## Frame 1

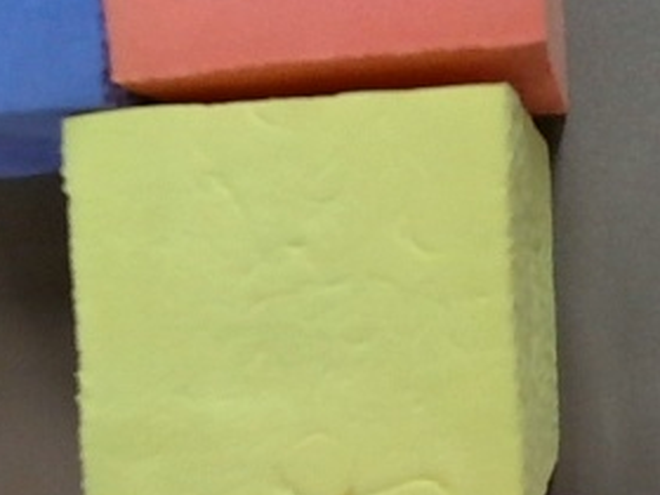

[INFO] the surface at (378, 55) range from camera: 4.7 inches
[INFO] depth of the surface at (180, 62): 5.0 inches
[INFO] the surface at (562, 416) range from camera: 6.6 inches
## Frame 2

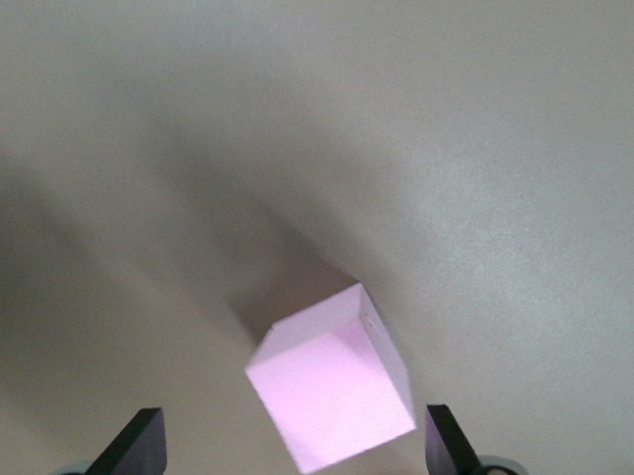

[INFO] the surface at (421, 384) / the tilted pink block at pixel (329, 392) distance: 3.1 inches
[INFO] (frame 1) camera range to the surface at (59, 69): 5.3 inches
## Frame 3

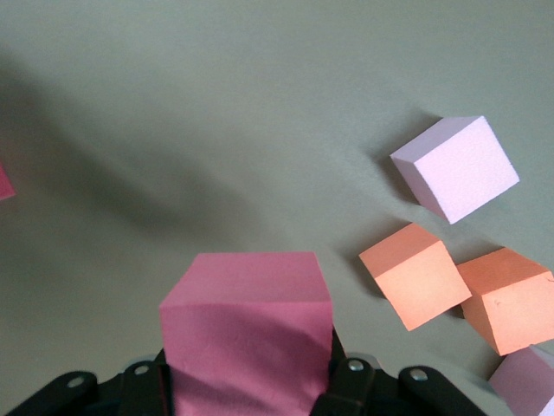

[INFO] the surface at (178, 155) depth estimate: 12.3 inches
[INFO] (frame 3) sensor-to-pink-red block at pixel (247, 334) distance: 4.4 inches
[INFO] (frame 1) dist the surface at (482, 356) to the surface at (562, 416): 2.5 inches
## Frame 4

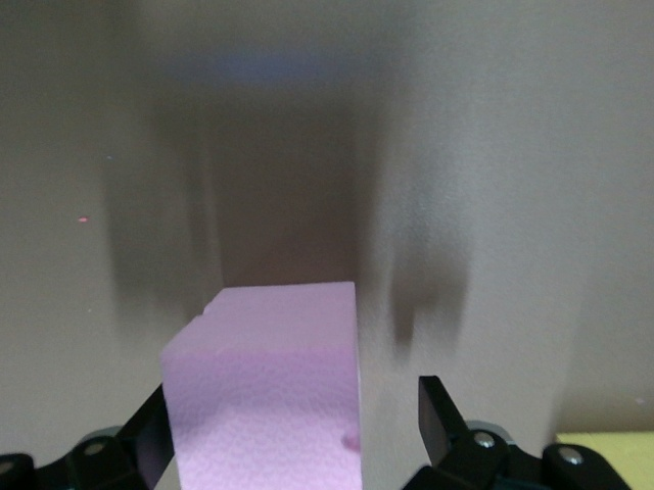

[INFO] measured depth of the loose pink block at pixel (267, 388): 4.3 inches
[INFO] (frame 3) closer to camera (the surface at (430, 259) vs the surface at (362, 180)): the surface at (430, 259)
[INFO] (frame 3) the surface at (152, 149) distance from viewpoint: 12.3 inches
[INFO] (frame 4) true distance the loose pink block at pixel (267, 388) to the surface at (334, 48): 4.7 inches
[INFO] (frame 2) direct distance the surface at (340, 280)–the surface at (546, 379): 5.1 inches
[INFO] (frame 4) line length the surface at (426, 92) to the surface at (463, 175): 1.3 inches
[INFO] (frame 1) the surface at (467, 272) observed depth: 4.4 inches
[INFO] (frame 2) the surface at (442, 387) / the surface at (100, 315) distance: 8.4 inches
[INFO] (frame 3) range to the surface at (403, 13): 11.1 inches
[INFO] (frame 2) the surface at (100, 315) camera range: 10.8 inches
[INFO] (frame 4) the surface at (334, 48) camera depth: 5.7 inches
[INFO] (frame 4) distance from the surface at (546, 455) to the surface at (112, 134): 7.1 inches
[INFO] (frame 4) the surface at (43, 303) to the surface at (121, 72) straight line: 4.1 inches
